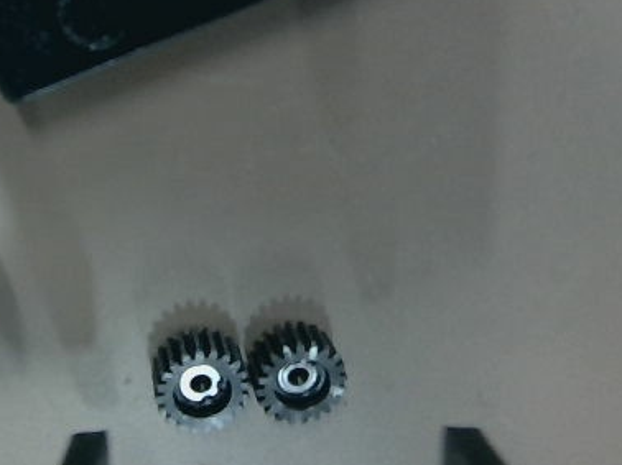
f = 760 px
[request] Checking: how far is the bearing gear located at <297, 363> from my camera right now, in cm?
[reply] 17.7 cm
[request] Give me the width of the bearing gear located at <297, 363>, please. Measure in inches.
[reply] 0.8 in
